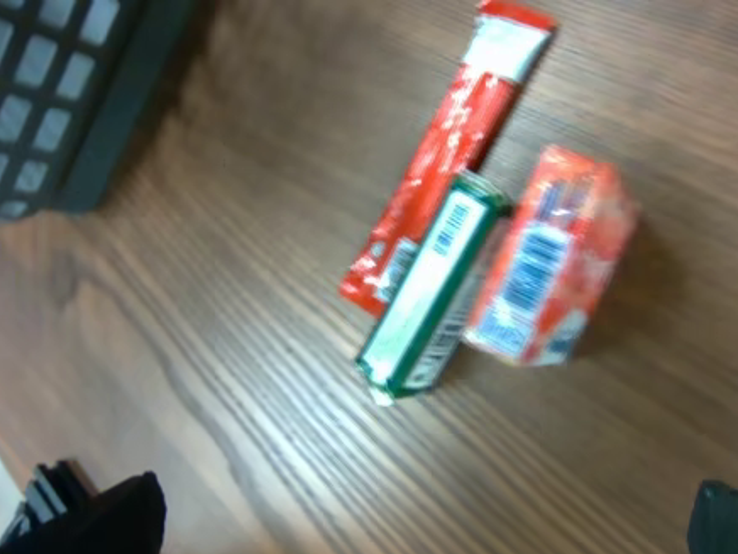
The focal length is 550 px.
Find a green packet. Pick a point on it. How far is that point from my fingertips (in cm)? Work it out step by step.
Where the fingertips would meet: at (425, 505), depth ~ 9.5 cm
Green packet: at (415, 337), depth ~ 22.8 cm
Forward = object depth - fingertip depth = 22.8 - 9.5 = 13.3 cm
Right of the fingertips ~ -0.4 cm
Down from the fingertips ~ -2.0 cm
Distance = sqrt(forward**2 + right**2 + down**2) = sqrt(13.3**2 + (-0.4)**2 + (-2.0)**2) = 13.5 cm
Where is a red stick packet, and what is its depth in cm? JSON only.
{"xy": [512, 36], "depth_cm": 24.1}
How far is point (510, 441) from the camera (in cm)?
24.0
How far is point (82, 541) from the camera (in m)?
0.073
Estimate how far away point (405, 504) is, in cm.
26.3
